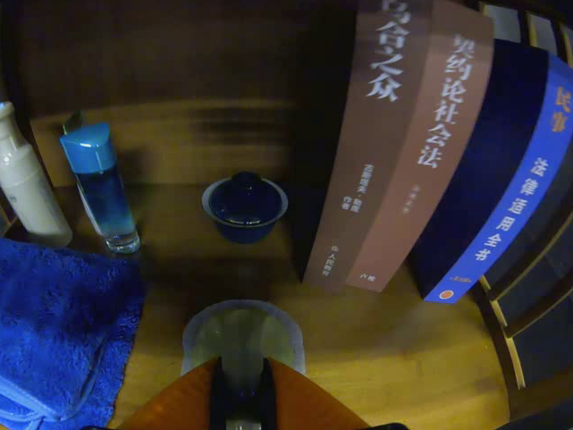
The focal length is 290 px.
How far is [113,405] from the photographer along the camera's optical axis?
0.129m

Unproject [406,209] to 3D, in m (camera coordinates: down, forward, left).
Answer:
(-0.005, 0.181, -0.079)

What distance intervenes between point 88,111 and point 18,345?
0.920 feet

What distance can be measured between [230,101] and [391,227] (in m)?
0.206

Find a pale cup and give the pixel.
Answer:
(243, 334)

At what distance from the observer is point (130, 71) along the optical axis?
23.3cm

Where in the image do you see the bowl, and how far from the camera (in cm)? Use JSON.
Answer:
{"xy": [244, 209], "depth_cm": 24.5}

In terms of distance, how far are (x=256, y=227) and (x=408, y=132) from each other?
5.83 inches

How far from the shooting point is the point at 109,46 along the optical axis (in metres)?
0.208

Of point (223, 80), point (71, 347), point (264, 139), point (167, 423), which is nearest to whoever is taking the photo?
point (167, 423)

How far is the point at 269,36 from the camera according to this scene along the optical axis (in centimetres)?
22.7

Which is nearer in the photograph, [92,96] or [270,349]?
[270,349]

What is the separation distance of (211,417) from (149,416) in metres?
0.021

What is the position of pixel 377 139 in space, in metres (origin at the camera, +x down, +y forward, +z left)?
(-0.047, 0.147, -0.049)

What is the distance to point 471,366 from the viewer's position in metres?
0.184

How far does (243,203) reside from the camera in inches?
9.82

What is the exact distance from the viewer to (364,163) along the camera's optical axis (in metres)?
0.158

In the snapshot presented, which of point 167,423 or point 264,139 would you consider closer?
point 167,423

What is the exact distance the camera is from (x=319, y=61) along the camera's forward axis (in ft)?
0.815
